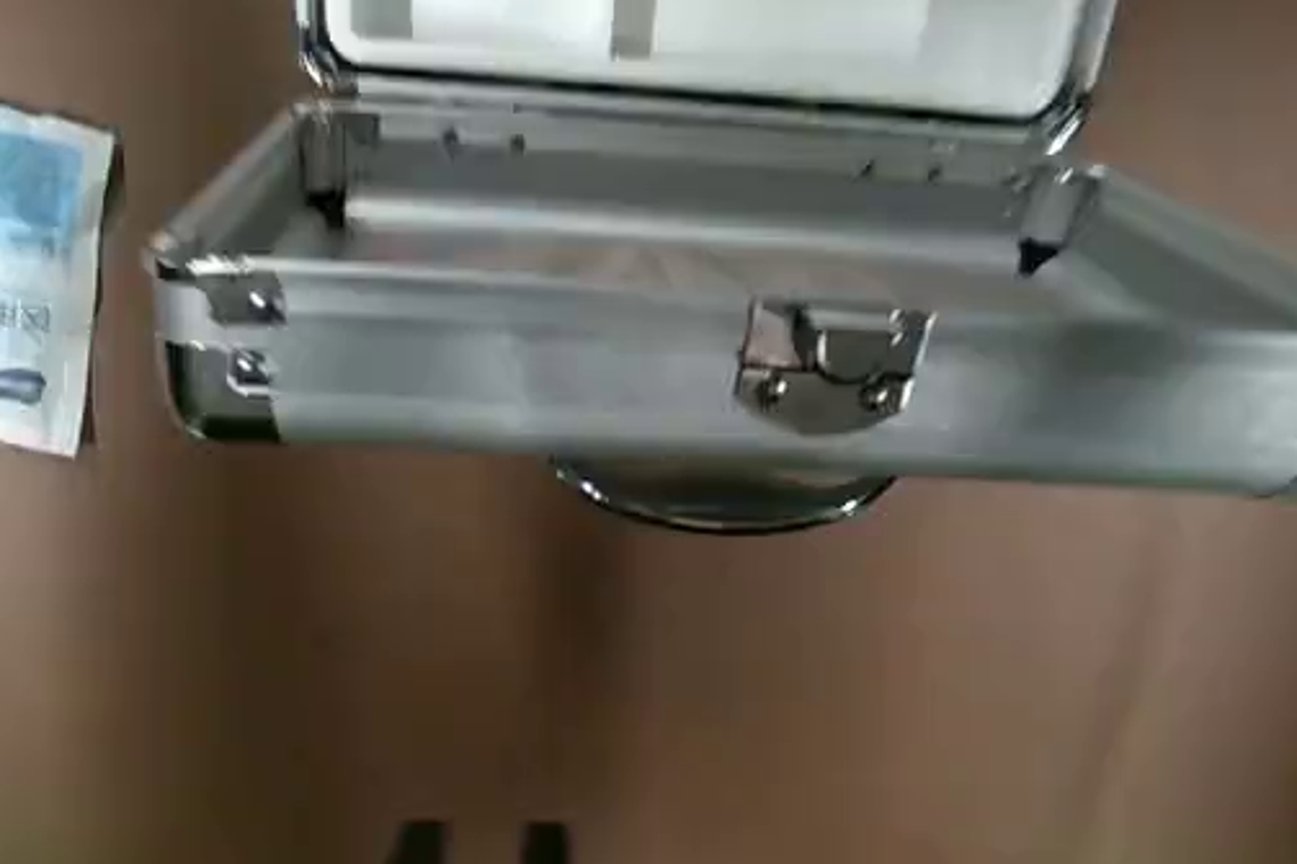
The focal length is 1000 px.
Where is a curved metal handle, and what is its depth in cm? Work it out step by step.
Pixel: (671, 496)
Edges: (577, 491), (865, 510)
Apparent size = √((865 − 577)² + (510 − 491)²) = 289 px
Actual size ≈ 8.3 cm
Depth = focal length × actual size ÷ apparent size = 1000 × 8.3 ÷ 289 = 28.7 cm
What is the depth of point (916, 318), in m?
0.19
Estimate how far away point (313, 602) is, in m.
0.50
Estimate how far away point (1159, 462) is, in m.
0.21
